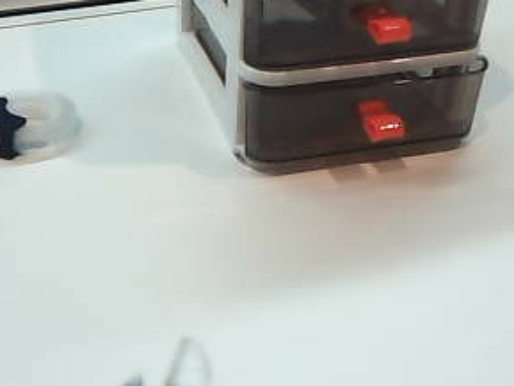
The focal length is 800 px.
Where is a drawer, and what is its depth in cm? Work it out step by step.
Pixel: (427, 16)
Opposite edges: (244, 28), (482, 14)
Size in the image = sqrt((482 - 244)^2 + (28 - 14)^2) = 238 px
Actual size ≈ 11.9 cm
Depth = focal length * actual size / size in the image = 800 * 11.9 / 238 = 40.0 cm
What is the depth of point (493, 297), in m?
0.340
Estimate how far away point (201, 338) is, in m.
0.314
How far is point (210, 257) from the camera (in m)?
0.357
